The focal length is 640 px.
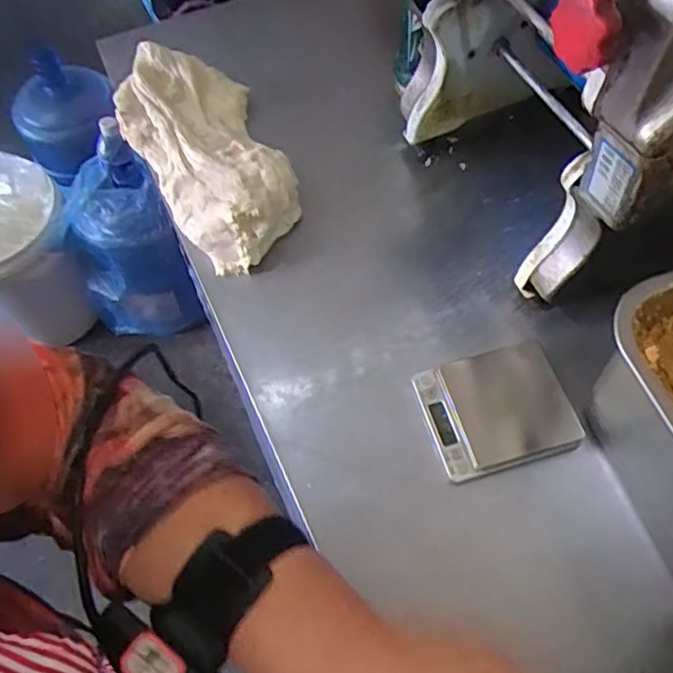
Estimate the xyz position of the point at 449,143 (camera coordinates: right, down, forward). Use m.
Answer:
(0.129, -0.221, 0.733)

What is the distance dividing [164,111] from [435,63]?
291 mm

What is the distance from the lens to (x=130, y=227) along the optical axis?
1.166 meters

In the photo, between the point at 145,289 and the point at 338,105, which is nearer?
the point at 338,105

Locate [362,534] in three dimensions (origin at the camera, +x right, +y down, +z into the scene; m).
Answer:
(0.022, 0.167, 0.539)

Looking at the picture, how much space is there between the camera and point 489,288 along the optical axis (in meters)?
0.645

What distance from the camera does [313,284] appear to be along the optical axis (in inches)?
25.66

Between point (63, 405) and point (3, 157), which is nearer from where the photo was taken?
point (63, 405)

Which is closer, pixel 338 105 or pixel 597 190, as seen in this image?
pixel 597 190

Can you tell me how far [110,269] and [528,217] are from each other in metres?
0.871

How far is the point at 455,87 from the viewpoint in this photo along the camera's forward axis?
2.210 feet

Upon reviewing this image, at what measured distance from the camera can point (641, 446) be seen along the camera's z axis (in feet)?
1.788

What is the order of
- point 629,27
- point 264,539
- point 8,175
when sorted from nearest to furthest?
point 264,539
point 629,27
point 8,175

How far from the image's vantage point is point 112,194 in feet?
3.801

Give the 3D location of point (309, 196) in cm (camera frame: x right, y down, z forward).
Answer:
(-2.9, -15.2, 69.1)

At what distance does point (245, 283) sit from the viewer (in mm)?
650

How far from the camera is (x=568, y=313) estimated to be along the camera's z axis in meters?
0.630

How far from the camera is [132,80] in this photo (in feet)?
2.314

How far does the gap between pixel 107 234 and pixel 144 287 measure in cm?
17.1

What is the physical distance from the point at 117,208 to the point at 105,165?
7.7cm

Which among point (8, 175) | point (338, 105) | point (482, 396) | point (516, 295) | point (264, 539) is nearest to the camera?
point (264, 539)

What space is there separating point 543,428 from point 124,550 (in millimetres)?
382

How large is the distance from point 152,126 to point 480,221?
0.371 m
